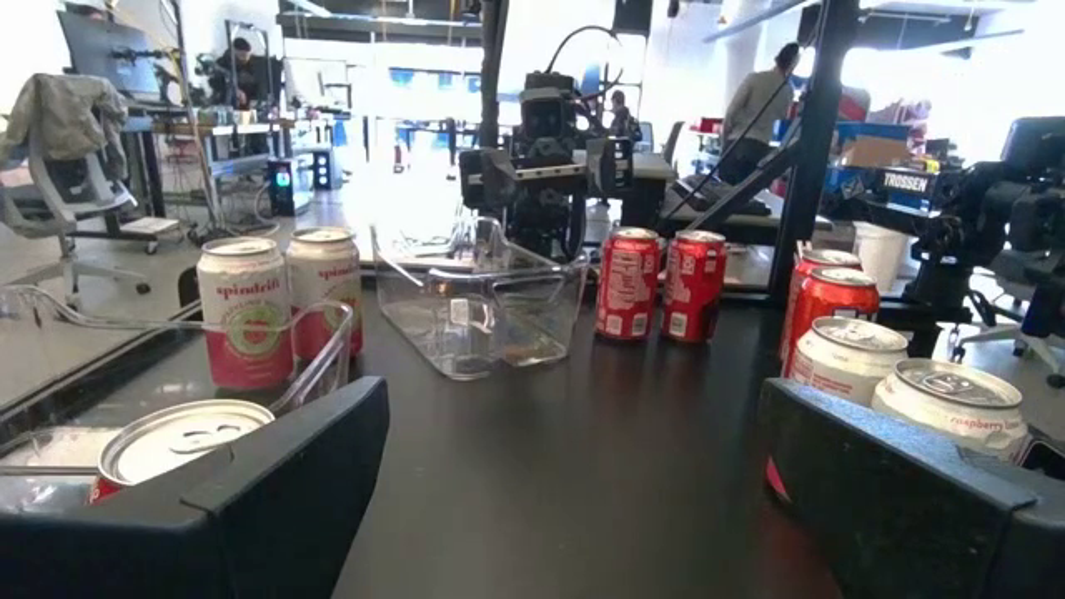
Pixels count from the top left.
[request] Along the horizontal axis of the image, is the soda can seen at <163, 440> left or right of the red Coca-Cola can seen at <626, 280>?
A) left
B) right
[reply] A) left
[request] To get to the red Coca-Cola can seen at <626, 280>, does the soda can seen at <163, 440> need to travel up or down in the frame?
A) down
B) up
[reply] B) up
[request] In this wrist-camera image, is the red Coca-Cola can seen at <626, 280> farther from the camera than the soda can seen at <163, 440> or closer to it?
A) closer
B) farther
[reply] B) farther
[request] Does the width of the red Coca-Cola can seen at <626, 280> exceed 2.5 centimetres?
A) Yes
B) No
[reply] A) Yes
